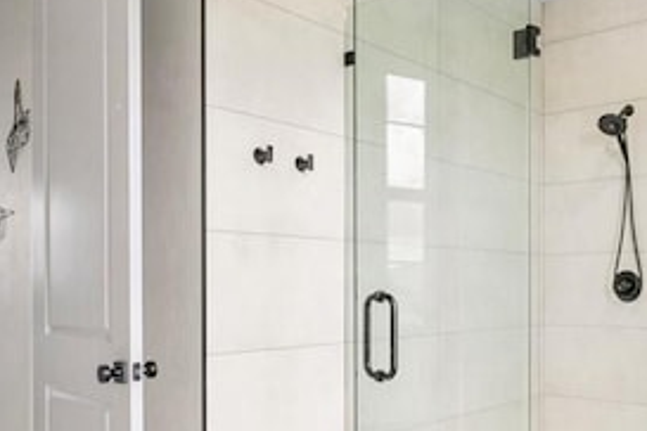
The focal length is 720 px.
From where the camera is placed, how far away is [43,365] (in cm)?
268

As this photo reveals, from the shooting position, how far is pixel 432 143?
2307mm

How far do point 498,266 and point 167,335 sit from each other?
3.65ft

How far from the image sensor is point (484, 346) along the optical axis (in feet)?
7.77

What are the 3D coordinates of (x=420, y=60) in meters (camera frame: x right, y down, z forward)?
(0.32, -0.48, 2.31)

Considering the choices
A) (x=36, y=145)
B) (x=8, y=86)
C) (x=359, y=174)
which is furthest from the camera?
(x=8, y=86)

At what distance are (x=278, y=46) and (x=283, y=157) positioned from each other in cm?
38

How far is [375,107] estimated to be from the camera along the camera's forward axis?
229cm

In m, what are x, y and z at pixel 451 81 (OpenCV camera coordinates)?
(0.42, -0.43, 2.36)

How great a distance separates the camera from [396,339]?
7.10 feet

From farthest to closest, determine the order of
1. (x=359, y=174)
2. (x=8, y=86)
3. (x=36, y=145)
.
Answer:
(x=8, y=86) → (x=36, y=145) → (x=359, y=174)

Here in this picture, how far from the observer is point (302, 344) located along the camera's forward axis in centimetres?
257

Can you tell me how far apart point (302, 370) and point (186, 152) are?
0.82m

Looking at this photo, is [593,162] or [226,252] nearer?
[226,252]

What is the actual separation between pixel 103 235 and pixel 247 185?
452mm

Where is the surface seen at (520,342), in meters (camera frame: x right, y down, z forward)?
(0.70, 0.45, 2.48)

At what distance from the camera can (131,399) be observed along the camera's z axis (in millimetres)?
2173

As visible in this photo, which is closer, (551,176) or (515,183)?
(515,183)

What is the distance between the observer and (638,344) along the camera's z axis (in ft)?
10.2

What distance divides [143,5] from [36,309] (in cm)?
110

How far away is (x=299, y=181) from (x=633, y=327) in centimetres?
172

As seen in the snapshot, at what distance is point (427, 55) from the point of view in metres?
2.32
